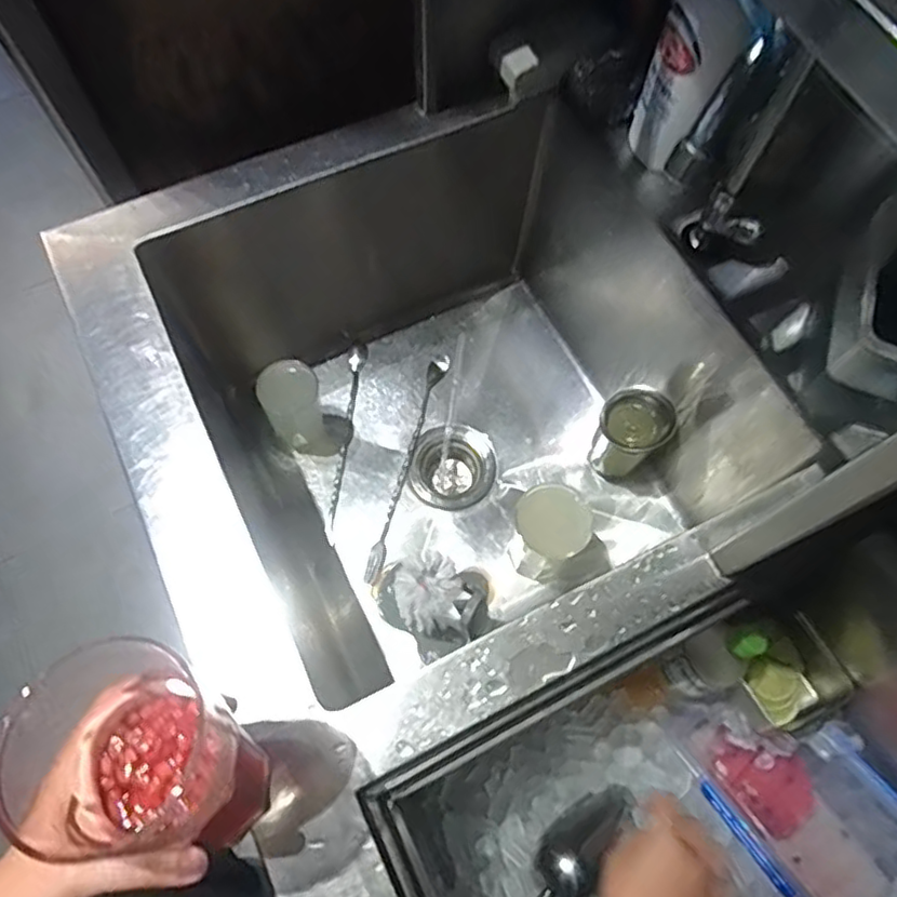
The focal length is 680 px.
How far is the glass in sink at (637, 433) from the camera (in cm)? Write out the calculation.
Edges: (589, 464), (669, 399)
Actual size across the line of sight ~ 12.1 cm
Size in the image = sqrt((669 - 589)**2 + (464 - 399)**2) = 103 px
Distance from the camera = focal length * actual size / size in the image = 680 * 12.1 / 103 = 79.9 cm
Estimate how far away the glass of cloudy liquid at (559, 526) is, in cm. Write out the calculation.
Edges: (544, 484), (544, 579)
Actual size across the line of sight ~ 10.7 cm
Size in the image = 579 - 484 = 95 px
Distance from the camera = focal length * actual size / size in the image = 680 * 10.7 / 95 = 76.6 cm
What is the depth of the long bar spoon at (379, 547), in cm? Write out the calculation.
Edges: (441, 358), (367, 585)
Actual size across the line of sight ~ 30.0 cm
Size in the image = sqrt((441 - 367)**2 + (585 - 358)**2) = 239 px
Distance from the camera = focal length * actual size / size in the image = 680 * 30.0 / 239 = 85.4 cm
